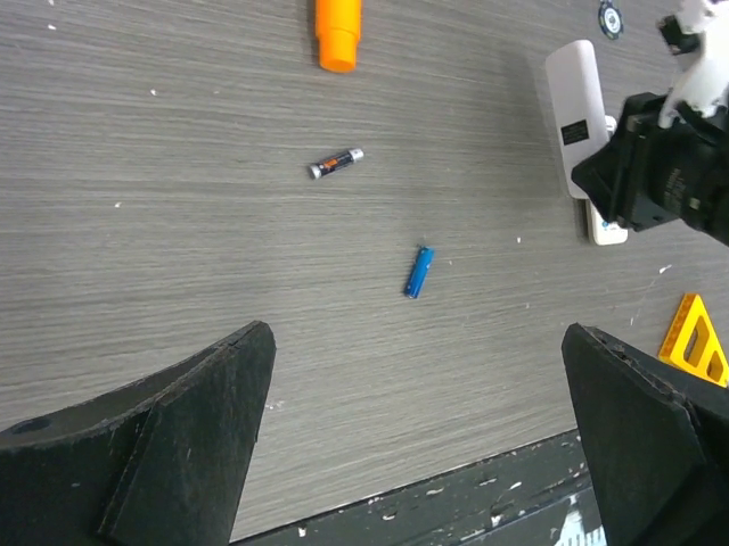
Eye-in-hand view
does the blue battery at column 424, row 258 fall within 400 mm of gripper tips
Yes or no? yes
